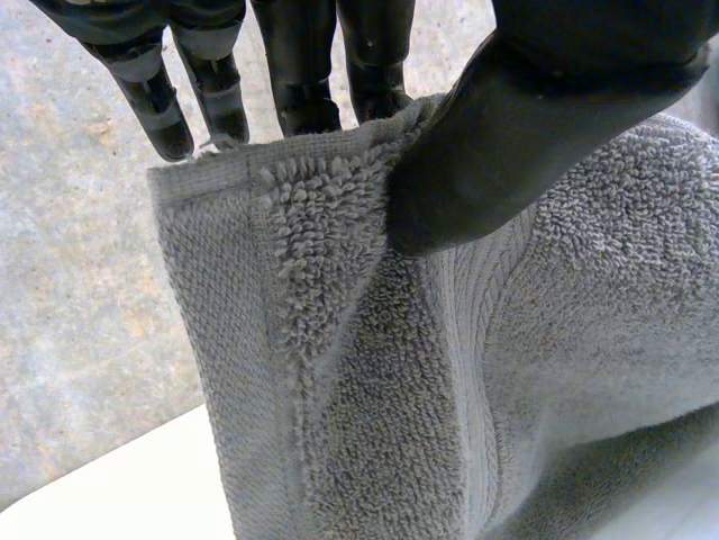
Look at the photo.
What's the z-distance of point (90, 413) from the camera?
Approximately 59.5 cm.
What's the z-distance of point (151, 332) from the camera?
Approximately 62.1 cm.
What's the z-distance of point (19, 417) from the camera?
Approximately 56.0 cm.
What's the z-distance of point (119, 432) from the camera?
Approximately 61.2 cm.
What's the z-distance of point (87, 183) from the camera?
Approximately 57.4 cm.
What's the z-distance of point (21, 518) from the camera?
Approximately 52.0 cm.
